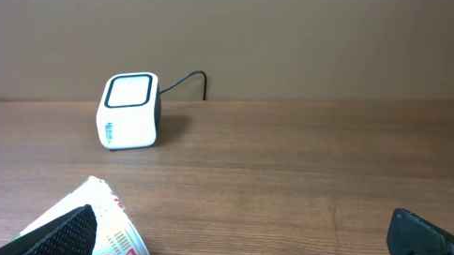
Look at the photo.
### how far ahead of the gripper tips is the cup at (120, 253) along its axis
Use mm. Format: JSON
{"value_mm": 99}

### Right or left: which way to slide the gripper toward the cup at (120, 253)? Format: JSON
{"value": "left"}

